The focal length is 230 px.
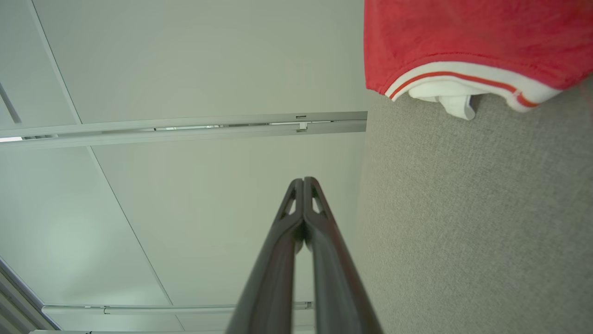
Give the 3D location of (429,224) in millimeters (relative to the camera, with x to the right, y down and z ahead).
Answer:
(119, 52, 201)

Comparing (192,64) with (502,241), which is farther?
(192,64)

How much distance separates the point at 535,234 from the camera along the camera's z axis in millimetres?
117

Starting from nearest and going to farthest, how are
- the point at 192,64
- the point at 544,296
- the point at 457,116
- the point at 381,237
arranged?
the point at 544,296 → the point at 457,116 → the point at 381,237 → the point at 192,64

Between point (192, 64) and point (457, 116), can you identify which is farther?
point (192, 64)

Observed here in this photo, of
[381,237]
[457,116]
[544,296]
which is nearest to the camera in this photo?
[544,296]

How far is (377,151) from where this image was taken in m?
0.301

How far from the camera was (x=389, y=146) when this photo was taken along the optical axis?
0.265m

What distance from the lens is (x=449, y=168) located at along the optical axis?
0.567 ft

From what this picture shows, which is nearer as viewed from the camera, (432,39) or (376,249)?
(432,39)

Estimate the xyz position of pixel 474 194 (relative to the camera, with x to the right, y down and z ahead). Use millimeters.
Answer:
(122, 19, 153)

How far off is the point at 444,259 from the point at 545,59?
0.153 meters

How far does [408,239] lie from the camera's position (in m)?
0.238

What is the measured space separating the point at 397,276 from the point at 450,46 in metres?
0.245

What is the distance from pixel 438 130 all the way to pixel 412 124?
0.124 ft

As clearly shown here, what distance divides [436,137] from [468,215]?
0.209ft

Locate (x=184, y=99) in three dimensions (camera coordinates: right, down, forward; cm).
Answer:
(-21.9, -13.1, 45.5)

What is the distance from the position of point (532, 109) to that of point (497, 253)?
89mm

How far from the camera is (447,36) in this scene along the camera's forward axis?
0.463 feet

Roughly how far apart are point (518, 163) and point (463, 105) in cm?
5.0

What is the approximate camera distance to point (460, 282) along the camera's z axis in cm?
17.2

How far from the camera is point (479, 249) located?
15.2 centimetres

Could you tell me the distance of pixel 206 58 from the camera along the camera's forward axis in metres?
0.441
